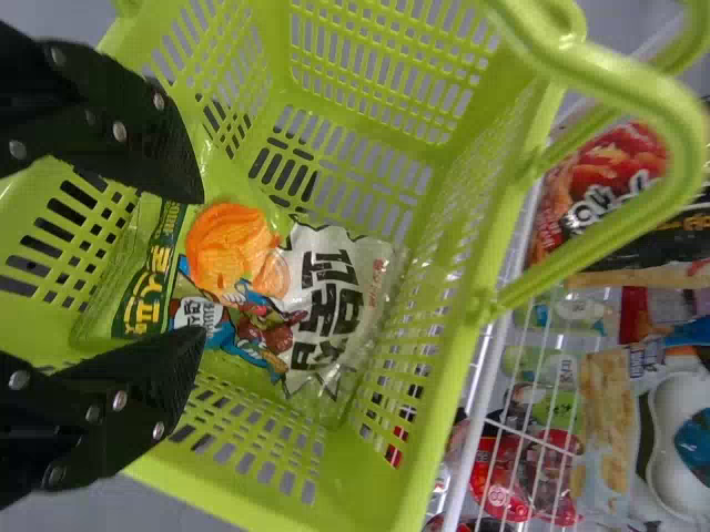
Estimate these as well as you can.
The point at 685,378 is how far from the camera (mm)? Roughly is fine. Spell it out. three hundred fifty-eight millimetres
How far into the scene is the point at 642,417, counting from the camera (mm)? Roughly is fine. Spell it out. three hundred seventy-three millimetres
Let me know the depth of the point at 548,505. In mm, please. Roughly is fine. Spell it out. four hundred forty-eight millimetres
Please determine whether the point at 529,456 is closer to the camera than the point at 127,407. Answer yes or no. no
